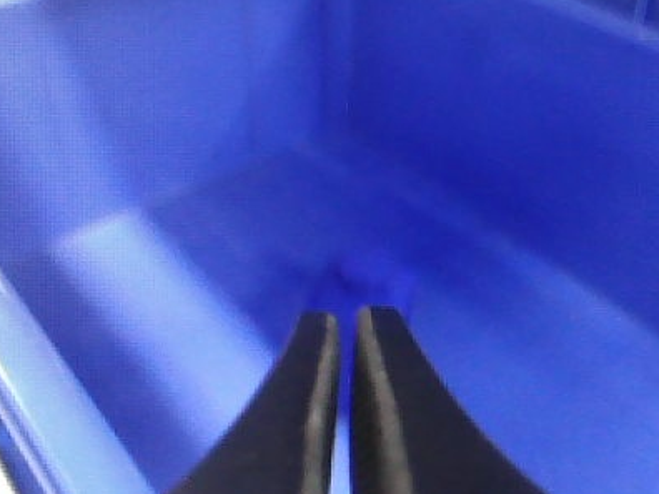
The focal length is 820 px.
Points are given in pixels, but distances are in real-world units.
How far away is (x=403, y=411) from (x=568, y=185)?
1.347 ft

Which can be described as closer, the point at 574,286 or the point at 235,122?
the point at 574,286

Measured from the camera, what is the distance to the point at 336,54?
58.6 cm

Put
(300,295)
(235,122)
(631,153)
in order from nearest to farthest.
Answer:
1. (631,153)
2. (300,295)
3. (235,122)

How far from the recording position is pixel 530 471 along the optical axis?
403 millimetres

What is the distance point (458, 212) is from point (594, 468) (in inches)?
7.91

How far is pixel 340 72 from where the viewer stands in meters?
0.598

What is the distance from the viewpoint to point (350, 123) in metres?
0.621

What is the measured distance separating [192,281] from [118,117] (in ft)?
0.366

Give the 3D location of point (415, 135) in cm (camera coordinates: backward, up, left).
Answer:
(-57.0, 7.8, -6.0)

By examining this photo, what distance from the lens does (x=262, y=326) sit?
47.3cm

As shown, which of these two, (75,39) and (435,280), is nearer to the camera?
(75,39)

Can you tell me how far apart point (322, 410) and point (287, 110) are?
0.506 meters

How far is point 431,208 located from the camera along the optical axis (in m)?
0.558

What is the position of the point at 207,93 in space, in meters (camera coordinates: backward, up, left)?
(-0.537, 0.101, 0.081)

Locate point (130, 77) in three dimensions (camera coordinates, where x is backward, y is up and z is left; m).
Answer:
(-0.495, 0.103, 0.122)

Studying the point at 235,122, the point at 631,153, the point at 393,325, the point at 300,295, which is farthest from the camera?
the point at 235,122

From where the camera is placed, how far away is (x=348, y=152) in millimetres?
607

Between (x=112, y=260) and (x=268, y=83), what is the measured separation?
0.160m

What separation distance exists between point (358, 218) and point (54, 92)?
8.14 inches

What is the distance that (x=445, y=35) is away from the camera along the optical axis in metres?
0.508

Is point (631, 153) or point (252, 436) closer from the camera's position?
point (252, 436)

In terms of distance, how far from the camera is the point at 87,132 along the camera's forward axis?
49.7 centimetres
